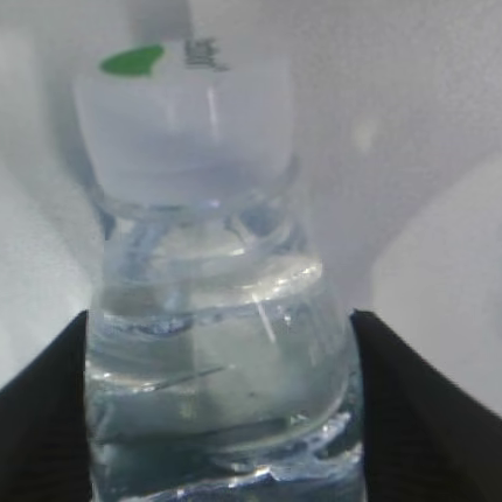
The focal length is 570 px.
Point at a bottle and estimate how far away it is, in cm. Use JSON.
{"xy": [224, 380], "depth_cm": 10.2}
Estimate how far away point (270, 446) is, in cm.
9.9
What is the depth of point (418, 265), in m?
0.139
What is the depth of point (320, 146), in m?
0.124
